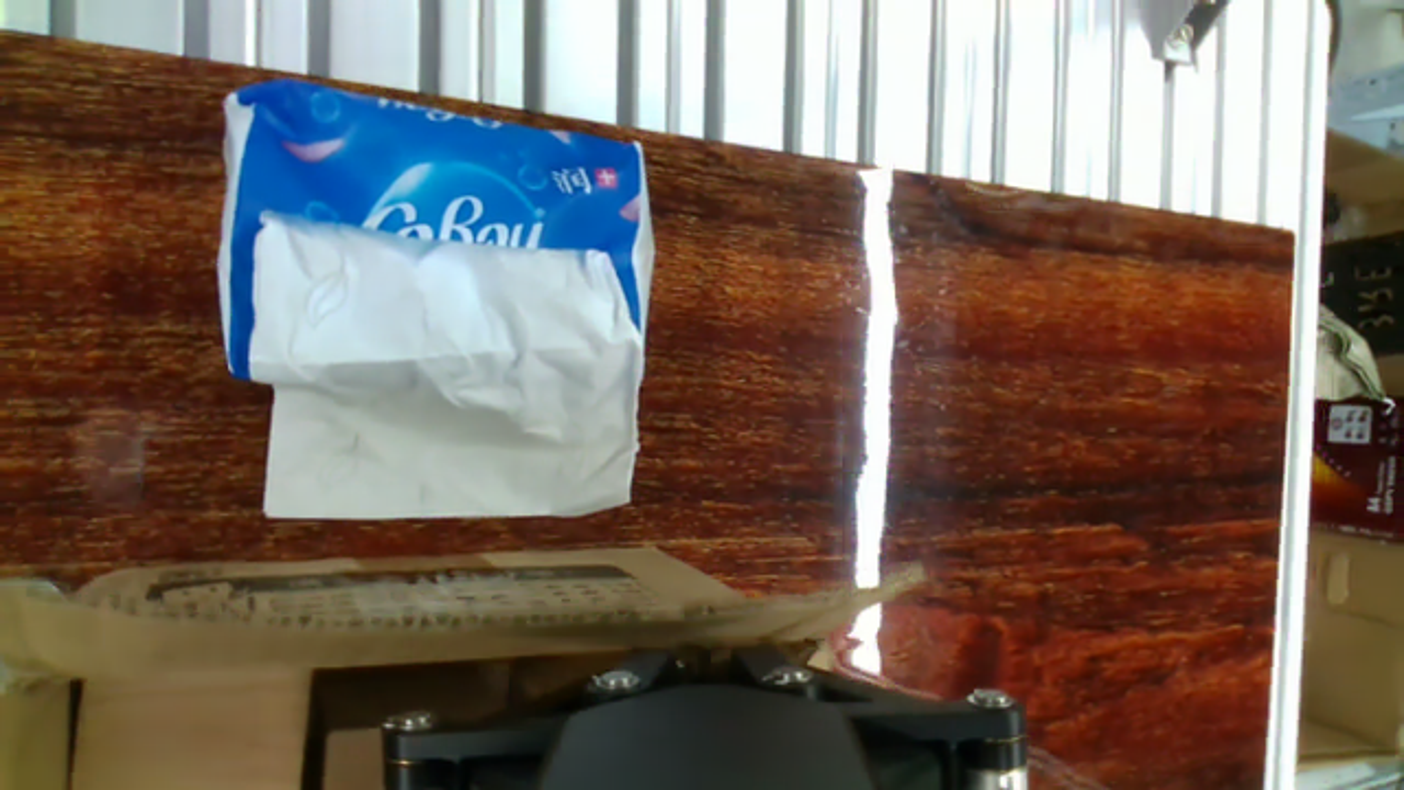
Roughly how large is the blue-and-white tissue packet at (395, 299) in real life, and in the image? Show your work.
Real size ≈ 14.3 cm
Opposite edges: (222, 299), (646, 299)
Size in pixels = 646 - 222 = 424 px
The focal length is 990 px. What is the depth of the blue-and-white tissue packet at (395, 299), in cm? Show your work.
Depth = focal length × real size / size in pixels = 990 × 14.3 / 424 = 33.4 cm
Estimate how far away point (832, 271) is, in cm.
46.5
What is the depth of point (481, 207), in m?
0.341
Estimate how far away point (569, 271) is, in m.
0.356
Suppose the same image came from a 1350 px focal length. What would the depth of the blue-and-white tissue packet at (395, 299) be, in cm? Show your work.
Depth = focal length × real size / size in pixels = 1350 × 14.3 / 424 = 45.5 cm
